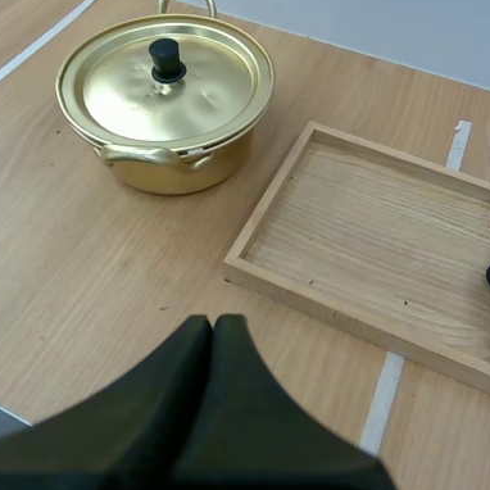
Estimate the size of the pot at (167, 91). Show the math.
Real size: about 16.5 cm
Edge pixels: (114, 26), (238, 167)
Size in the image = sqrt((238 - 114)^2 + (167 - 26)^2) = 188 px
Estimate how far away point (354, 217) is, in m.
0.395
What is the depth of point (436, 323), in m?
0.342
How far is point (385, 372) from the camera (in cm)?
32.8
